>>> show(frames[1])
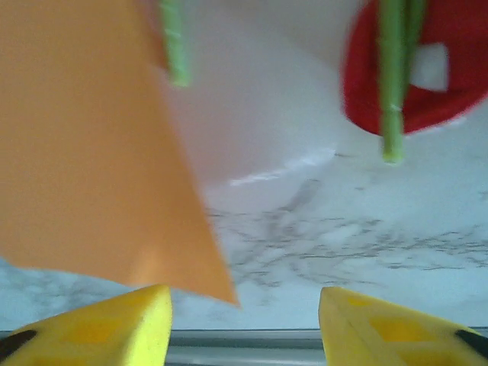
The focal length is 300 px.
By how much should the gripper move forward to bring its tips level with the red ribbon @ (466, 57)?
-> 2.1 cm.
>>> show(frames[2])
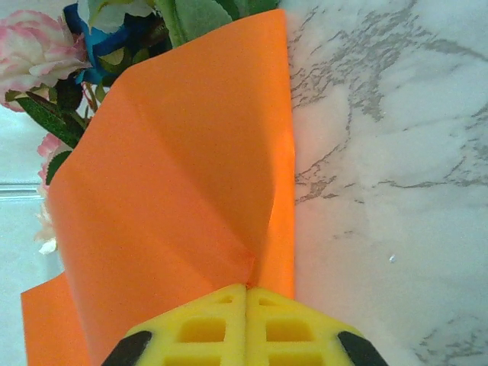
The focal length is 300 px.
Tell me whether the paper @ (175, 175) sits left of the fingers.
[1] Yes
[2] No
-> 1
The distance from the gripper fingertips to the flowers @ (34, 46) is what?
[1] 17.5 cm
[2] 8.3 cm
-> 1
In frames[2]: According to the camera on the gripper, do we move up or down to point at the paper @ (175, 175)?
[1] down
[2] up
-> 2
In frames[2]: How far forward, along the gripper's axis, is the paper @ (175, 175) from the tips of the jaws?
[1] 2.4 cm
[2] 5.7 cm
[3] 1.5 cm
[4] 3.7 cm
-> 2
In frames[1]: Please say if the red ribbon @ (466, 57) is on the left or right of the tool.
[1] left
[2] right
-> 2
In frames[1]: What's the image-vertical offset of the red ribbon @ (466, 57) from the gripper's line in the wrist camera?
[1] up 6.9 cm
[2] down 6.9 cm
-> 1
